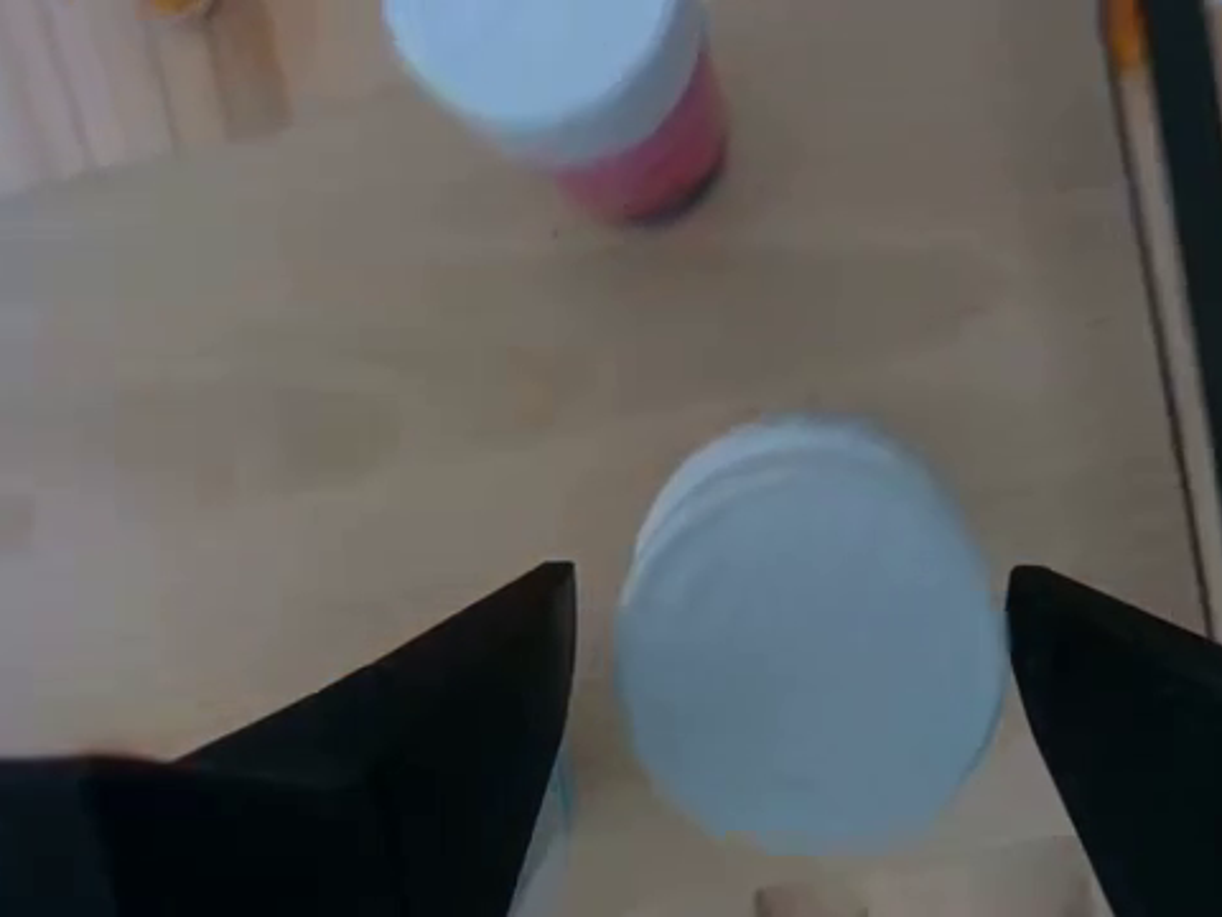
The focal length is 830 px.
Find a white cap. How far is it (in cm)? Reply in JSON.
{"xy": [563, 72], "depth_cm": 10.3}
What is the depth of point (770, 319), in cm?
18.1
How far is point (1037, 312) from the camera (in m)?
0.176
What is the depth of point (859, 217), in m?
0.177
